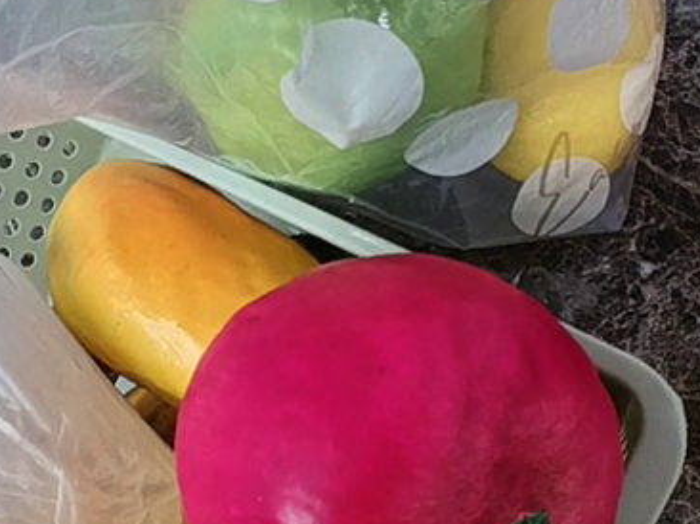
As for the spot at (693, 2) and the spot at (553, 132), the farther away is the spot at (693, 2).
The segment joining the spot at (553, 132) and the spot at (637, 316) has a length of 7.7 cm.
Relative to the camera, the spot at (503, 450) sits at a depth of 8.4 cm.
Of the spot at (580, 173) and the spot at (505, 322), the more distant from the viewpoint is the spot at (580, 173).
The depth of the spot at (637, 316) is 19.4 cm.
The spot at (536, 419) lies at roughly 8.6 cm from the camera.
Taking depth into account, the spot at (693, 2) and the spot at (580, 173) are 9.3 cm apart.
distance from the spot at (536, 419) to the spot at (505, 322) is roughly 1.4 cm
